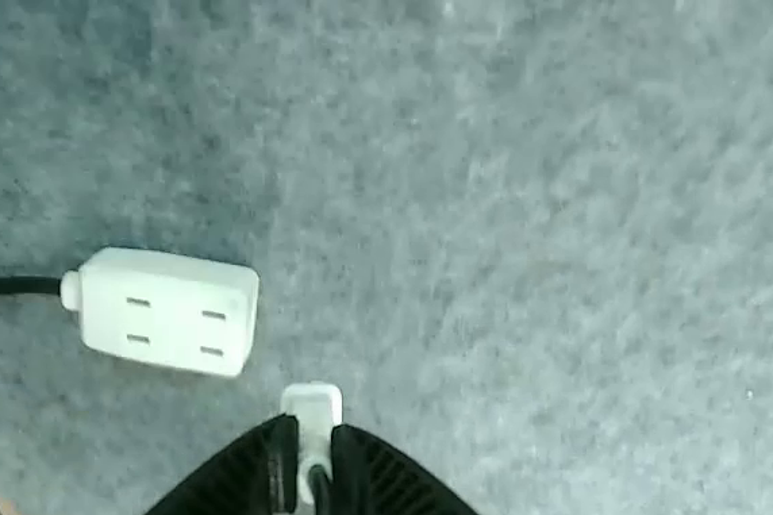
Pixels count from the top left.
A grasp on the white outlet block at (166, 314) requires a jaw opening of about 3cm.
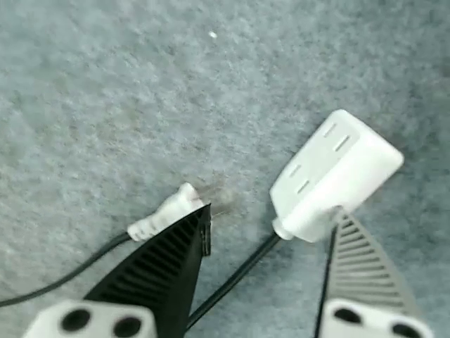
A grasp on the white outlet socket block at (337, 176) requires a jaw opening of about 3cm.
